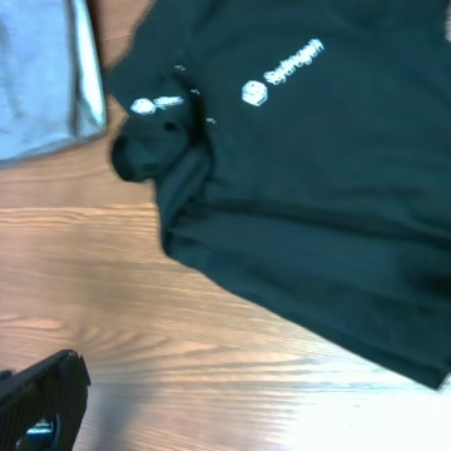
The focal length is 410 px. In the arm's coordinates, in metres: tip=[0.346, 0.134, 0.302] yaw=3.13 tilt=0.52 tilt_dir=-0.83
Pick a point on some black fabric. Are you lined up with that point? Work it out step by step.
Black fabric: at (358, 206)
Where the gripper would land: (398, 244)
Gap right in the image ≈ -0.037 m
Gap up in the image ≈ 0.036 m
Image right, in the arm's axes = (cos(yaw), sin(yaw)) = (cos(3.13), sin(3.13)) = (-1.000, 0.012)
Image up, in the arm's axes = (-sin(yaw), cos(yaw)) = (-0.012, -1.000)
Move = gap right * image right + gap up * image up = -0.037 * (-1.000, 0.012) + 0.036 * (-0.012, -1.000) = (0.037, -0.036) m
New position = tip + move = (0.346, 0.134) + (0.037, -0.036) = (0.383, 0.098) m
Distance to move = sqrt(0.037^2 + (-0.036)^2) = 0.052 m
Lined up (within 0.02 m)? 0.052 >= 0.02, so no
